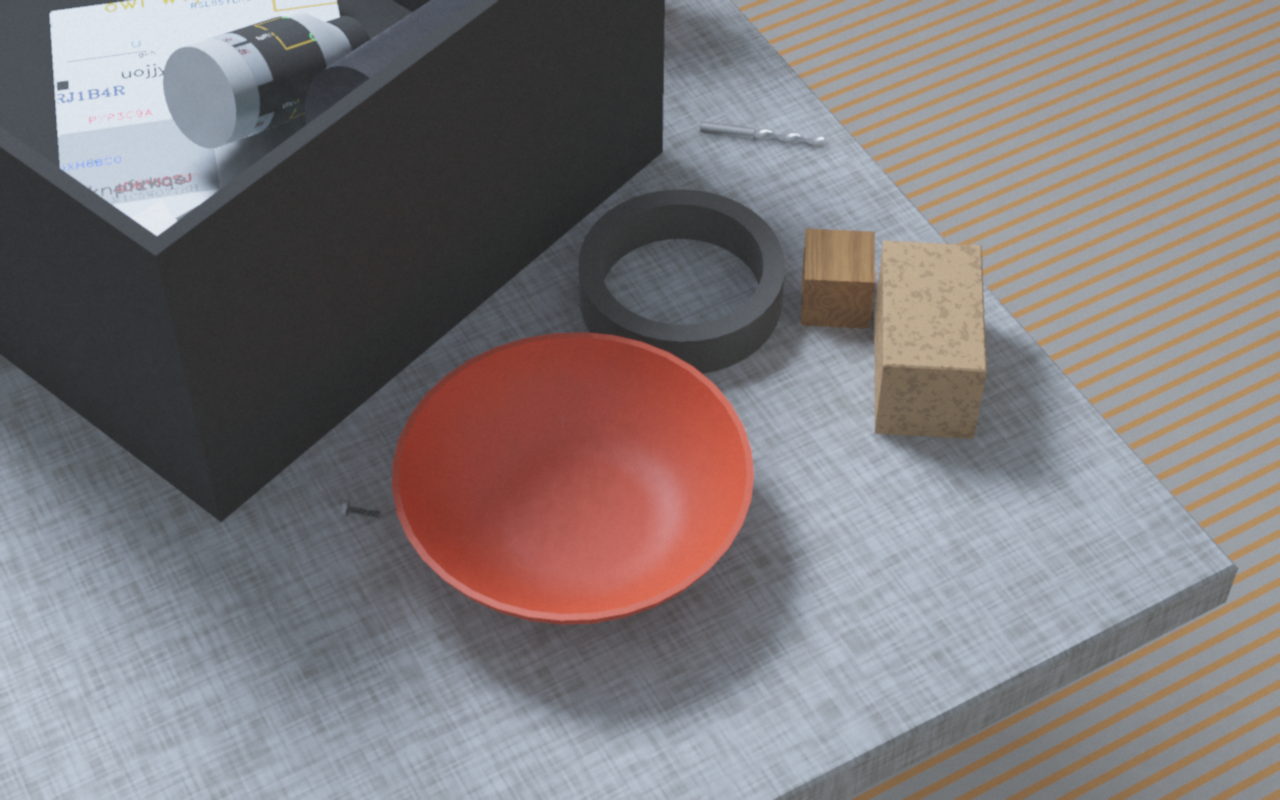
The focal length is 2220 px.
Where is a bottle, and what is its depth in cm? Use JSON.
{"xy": [253, 75], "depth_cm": 102.2}
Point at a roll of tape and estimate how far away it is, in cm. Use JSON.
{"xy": [689, 224], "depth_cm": 106.3}
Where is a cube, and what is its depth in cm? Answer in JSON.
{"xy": [838, 278], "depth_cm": 101.2}
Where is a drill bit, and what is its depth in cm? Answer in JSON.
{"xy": [757, 134], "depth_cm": 111.2}
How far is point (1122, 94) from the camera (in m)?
2.058
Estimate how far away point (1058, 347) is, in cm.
186.2
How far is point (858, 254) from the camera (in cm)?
102.2
